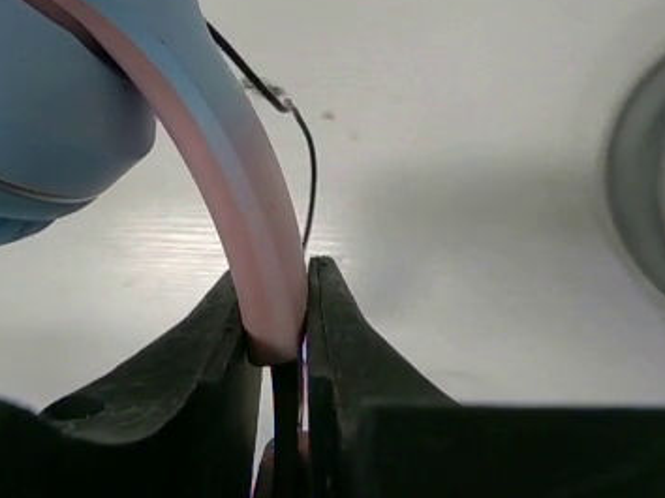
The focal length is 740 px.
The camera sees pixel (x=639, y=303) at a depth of 39.7 centimetres.
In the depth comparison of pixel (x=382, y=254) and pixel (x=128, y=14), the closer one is pixel (x=128, y=14).
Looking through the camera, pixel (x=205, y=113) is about 9.4 centimetres away.
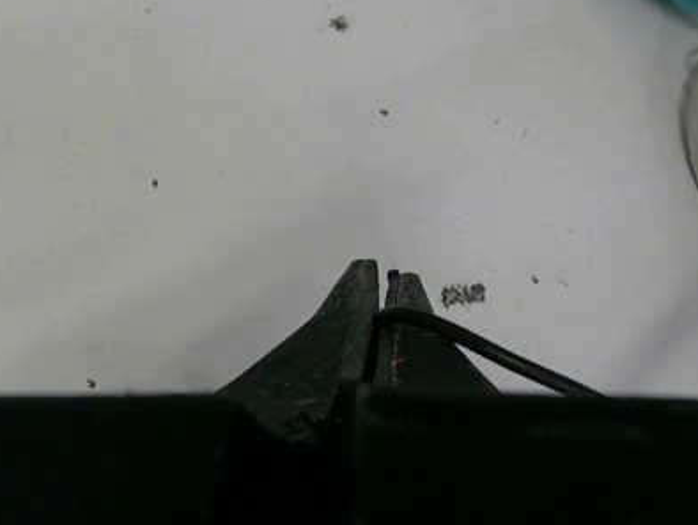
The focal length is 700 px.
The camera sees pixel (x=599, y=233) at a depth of 42.3 centimetres.
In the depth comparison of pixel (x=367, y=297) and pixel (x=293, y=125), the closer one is pixel (x=367, y=297).
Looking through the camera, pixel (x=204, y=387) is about 32.0 centimetres away.
